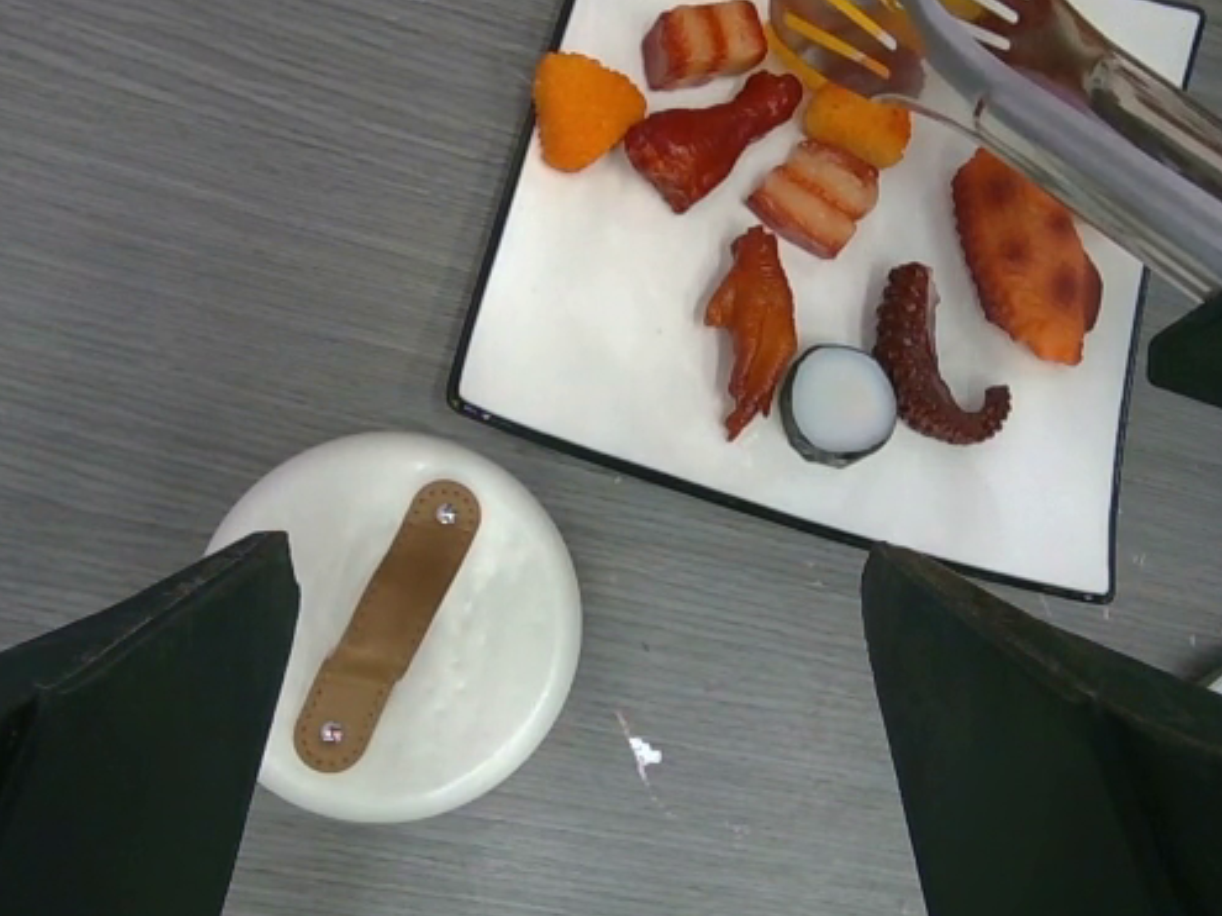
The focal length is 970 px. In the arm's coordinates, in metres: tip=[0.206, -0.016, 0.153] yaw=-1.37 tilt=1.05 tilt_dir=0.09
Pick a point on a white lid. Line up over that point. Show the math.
White lid: at (482, 690)
Spot straight below the gripper: (496, 577)
Error right in the picture ≈ -0.003 m
Error up in the picture ≈ -0.030 m
Picture right, in the arm's axes = (cos(yaw), sin(yaw)) = (cos(-1.37), sin(-1.37)) = (0.199, -0.980)
Picture up, in the arm's axes = (-sin(yaw), cos(yaw)) = (0.980, 0.199)
Move = error right · picture right + error up · picture up = -0.003 · (0.199, -0.980) + (-0.030) · (0.980, 0.199) = (-0.030, -0.003) m
New position = tip + move = (0.206, -0.016) + (-0.030, -0.003) = (0.176, -0.019) m
Length of the move = √((-0.030)² + (-0.003)²) = 0.030 m
Lined up before the move (within 0.02 m)? 0.030 ≥ 0.02, so no
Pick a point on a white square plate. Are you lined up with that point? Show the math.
White square plate: at (586, 356)
Spot straight below the gripper: (496, 577)
Error right in the picture ≈ 0.026 m
Error up in the picture ≈ 0.065 m
Picture right, in the arm's axes = (cos(yaw), sin(yaw)) = (cos(-1.37), sin(-1.37)) = (0.199, -0.980)
Picture up, in the arm's axes = (-sin(yaw), cos(yaw)) = (0.980, 0.199)
Move = error right · picture right + error up · picture up = 0.026 · (0.199, -0.980) + 0.065 · (0.980, 0.199) = (0.069, -0.013) m
New position = tip + move = (0.206, -0.016) + (0.069, -0.013) = (0.275, -0.029) m
Length of the move = √(0.069² + (-0.013)²) = 0.070 m
Lined up (within 0.02 m)? 0.070 ≥ 0.02, so no
